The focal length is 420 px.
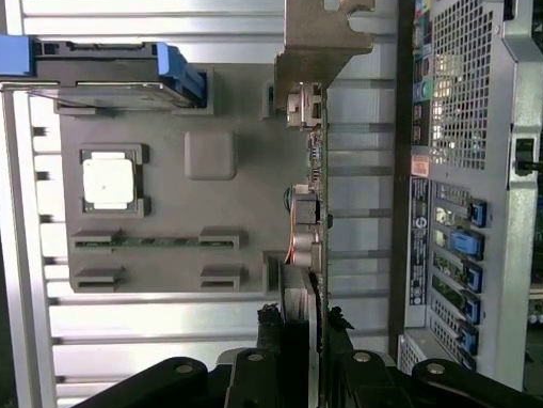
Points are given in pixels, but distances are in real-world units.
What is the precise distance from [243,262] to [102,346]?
16.3 cm

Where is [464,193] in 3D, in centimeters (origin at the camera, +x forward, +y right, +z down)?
(27.6, 12.9, -0.7)

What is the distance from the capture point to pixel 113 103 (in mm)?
316

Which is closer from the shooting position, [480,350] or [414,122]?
[480,350]

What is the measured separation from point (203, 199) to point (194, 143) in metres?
0.15

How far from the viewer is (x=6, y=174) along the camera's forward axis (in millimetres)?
384

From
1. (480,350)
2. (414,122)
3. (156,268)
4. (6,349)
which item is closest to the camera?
(480,350)

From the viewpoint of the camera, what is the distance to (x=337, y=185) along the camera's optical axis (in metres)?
0.39

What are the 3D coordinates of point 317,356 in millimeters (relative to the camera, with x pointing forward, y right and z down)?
(129, 14, 47)

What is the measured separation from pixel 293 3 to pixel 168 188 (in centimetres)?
29.2

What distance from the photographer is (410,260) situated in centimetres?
38.5

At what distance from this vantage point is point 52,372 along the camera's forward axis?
16.33 inches

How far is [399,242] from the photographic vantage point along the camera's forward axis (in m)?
0.39

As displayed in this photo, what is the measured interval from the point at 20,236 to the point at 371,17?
15.01 inches

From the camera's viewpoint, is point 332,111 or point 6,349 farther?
point 6,349

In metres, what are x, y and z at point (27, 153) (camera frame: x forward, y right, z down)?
(0.384, -0.222, -0.046)

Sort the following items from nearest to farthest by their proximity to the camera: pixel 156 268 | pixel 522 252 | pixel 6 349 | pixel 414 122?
1. pixel 522 252
2. pixel 414 122
3. pixel 156 268
4. pixel 6 349

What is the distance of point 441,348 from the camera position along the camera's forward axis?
1.160 feet

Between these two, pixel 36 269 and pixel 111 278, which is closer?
pixel 111 278

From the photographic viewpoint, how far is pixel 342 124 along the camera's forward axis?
0.39m

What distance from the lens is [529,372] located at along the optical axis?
32.9 cm

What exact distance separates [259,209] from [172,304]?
0.412ft
